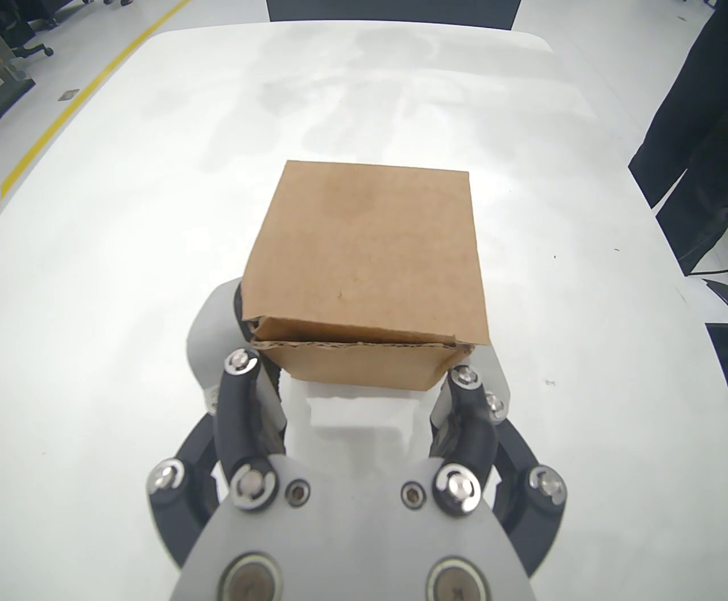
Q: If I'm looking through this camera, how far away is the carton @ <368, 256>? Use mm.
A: 97 millimeters.
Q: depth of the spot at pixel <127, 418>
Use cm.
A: The spot at pixel <127, 418> sits about 15 centimeters away.
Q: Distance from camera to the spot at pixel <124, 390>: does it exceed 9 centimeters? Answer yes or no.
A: yes
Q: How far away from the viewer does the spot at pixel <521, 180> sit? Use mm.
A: I'd say 229 millimeters.
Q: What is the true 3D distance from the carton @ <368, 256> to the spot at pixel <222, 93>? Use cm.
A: Around 33 centimeters, point to point.
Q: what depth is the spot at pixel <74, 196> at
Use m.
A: About 0.23 meters from the camera.
